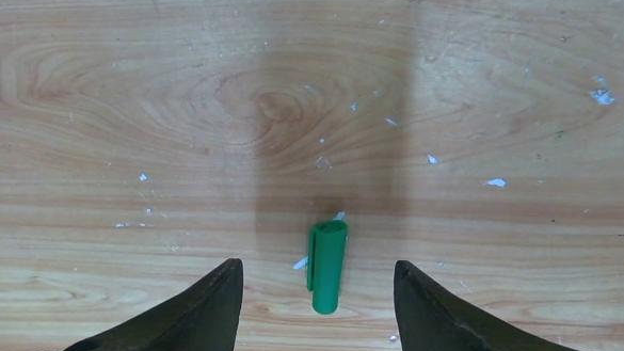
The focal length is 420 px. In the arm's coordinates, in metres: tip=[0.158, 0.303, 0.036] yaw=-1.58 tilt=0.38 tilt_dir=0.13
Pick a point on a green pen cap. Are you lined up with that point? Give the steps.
Green pen cap: at (328, 266)
Where the gripper would land: (307, 243)
Gap right in the picture ≈ 0.008 m
Gap up in the picture ≈ -0.007 m
Picture right, in the arm's axes = (cos(yaw), sin(yaw)) = (cos(-1.58), sin(-1.58)) = (-0.009, -1.000)
Picture up, in the arm's axes = (-sin(yaw), cos(yaw)) = (1.000, -0.009)
Move = gap right × picture right + gap up × picture up = 0.008 × (-0.009, -1.000) + (-0.007) × (1.000, -0.009) = (-0.007, -0.008) m
Target = tip + move = (0.158, 0.303) + (-0.007, -0.008) = (0.151, 0.295) m
Distance to move = √((-0.007)² + (-0.008)²) = 0.011 m
Lined up (within 0.02 m)? 0.011 < 0.02, so yes
